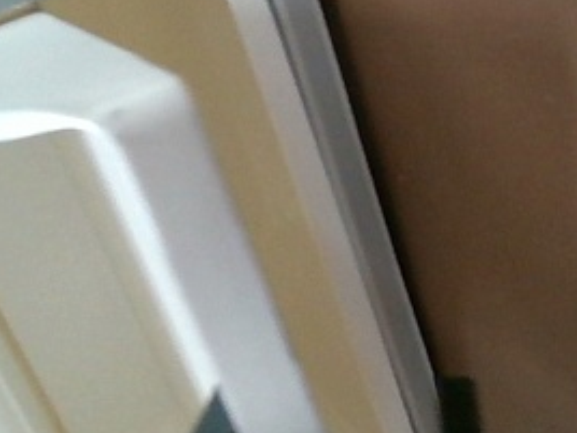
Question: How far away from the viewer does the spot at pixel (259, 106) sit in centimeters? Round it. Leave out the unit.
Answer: 29

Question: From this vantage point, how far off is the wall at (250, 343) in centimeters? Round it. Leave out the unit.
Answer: 13

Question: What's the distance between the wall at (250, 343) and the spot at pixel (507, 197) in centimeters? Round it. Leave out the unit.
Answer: 11

